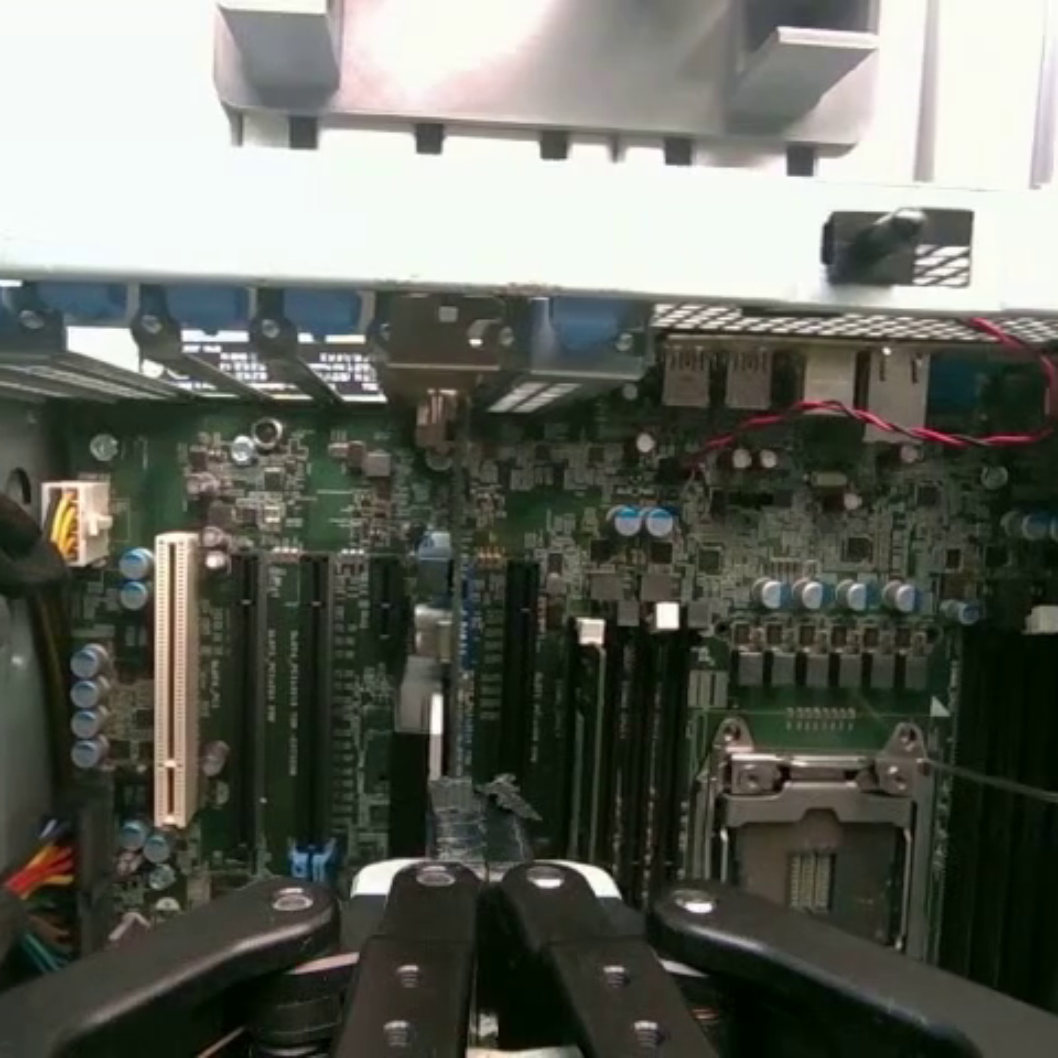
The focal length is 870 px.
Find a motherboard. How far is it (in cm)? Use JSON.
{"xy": [653, 622], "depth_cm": 25.0}
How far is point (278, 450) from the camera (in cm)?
26.0
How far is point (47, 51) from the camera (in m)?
0.267
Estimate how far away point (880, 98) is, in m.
0.276
